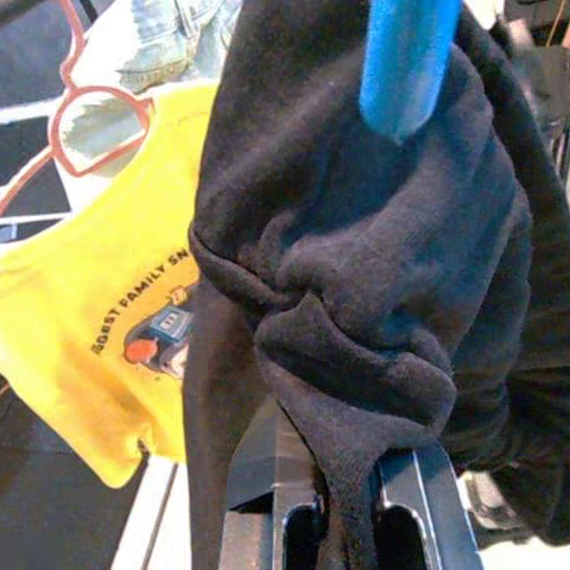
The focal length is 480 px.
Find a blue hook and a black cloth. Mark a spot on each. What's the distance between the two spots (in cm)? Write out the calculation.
Blue hook: pixel (410, 58), depth ≈ 6.4 cm
Black cloth: pixel (380, 297), depth ≈ 7.1 cm
Gap in the image plane ≈ 3.3 cm
Depth gap = 7.1 − 6.4 = 0.7 cm
Total distance = √(gap in the image plane² + depth gap²) = √(3.3² + 0.7²) = 3.4 cm
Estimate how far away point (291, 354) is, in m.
0.08
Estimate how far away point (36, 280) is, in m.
0.41
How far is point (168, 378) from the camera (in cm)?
53.8
